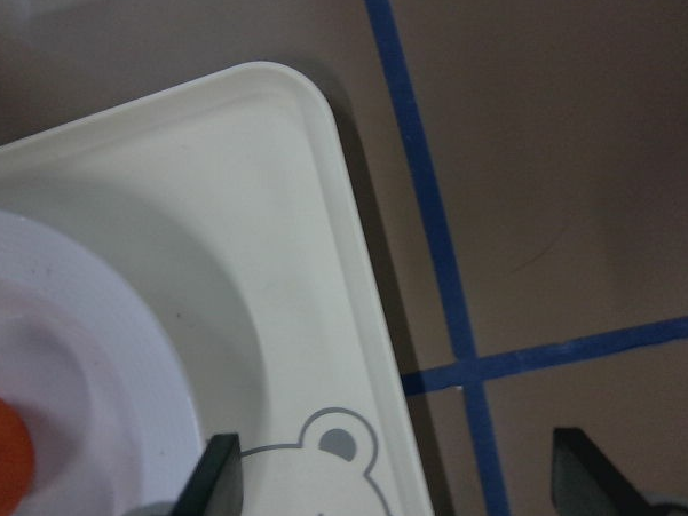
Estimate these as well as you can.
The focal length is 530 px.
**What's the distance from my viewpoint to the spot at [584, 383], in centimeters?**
21.9

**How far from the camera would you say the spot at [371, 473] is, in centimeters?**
23.5

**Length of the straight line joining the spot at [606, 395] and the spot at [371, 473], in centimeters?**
10.5

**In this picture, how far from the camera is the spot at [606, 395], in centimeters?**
21.8

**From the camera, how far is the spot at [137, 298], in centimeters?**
22.2

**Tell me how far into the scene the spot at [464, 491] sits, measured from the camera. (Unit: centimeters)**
23.1

